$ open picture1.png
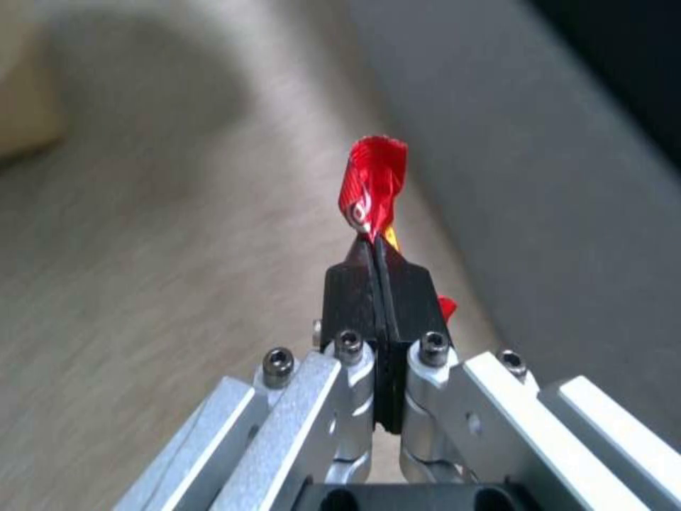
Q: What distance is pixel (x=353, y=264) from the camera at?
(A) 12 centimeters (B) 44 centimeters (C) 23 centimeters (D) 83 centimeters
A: A
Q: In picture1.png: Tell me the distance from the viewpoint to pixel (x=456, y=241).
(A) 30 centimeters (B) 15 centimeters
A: A
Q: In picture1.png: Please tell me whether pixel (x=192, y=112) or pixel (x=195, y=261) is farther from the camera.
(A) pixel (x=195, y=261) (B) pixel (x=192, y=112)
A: B
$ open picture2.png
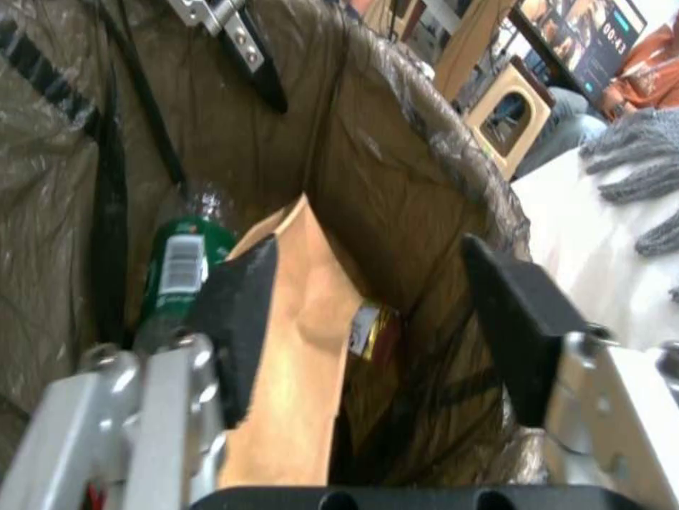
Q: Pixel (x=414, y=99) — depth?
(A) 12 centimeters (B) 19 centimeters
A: B
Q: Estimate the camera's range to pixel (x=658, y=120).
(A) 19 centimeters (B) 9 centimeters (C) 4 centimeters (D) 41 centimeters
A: D
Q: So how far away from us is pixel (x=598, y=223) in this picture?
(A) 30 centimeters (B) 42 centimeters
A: B
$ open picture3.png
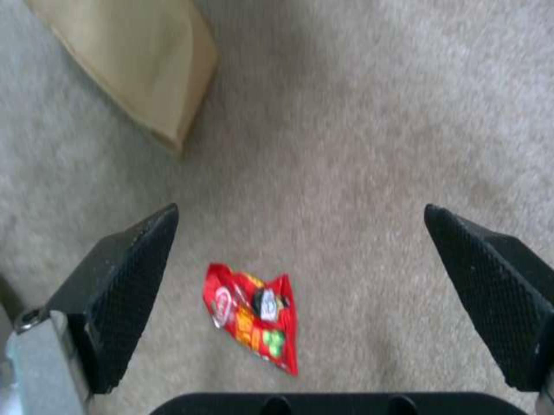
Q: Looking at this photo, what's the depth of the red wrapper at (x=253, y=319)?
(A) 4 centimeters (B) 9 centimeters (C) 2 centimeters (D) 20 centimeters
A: D
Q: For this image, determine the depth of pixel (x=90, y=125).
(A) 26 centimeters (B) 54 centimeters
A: A
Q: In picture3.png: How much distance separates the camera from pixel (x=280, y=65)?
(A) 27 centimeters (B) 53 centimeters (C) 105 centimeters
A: A
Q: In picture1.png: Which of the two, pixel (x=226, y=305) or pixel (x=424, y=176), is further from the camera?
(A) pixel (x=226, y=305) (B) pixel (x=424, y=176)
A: B
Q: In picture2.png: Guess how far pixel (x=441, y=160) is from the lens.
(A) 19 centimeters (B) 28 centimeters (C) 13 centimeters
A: A
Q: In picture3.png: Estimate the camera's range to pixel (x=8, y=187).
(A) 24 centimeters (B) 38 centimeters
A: A
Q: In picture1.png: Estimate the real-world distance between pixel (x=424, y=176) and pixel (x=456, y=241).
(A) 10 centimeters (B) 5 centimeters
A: B
